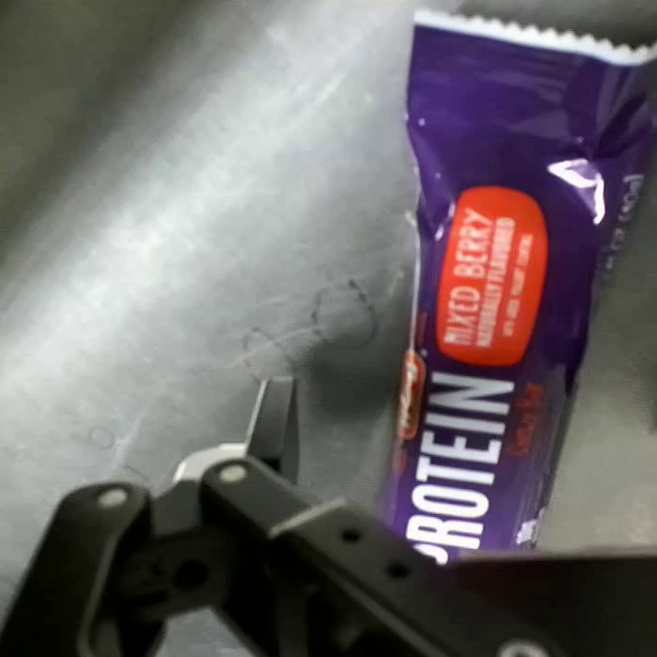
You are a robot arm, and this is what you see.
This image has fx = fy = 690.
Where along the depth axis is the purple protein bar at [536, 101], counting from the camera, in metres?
0.119
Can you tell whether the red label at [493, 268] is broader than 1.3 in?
no
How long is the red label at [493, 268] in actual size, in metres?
0.036
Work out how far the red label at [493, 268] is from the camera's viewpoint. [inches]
5.2
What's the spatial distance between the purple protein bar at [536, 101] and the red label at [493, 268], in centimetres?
3.1
